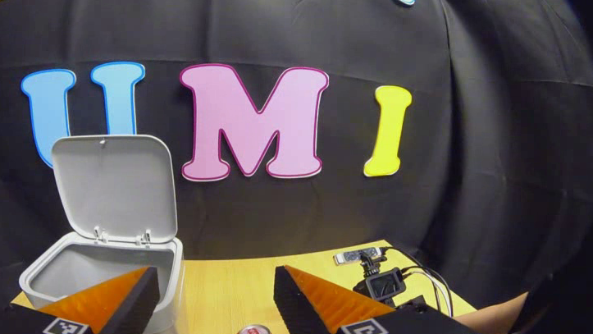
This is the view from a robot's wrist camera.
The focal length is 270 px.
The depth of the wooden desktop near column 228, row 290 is 60.9 cm.
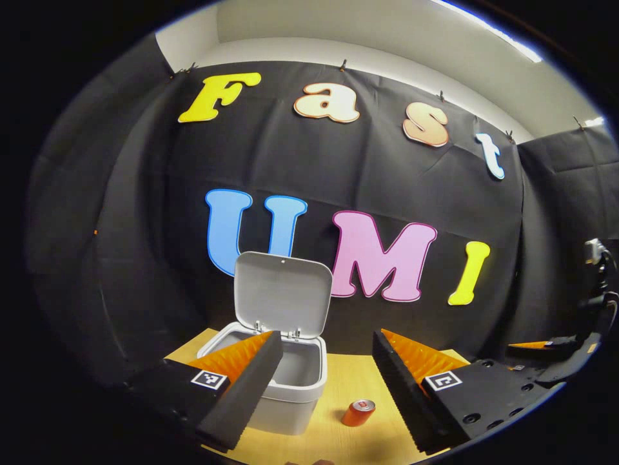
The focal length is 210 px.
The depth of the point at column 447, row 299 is 62.8 cm.
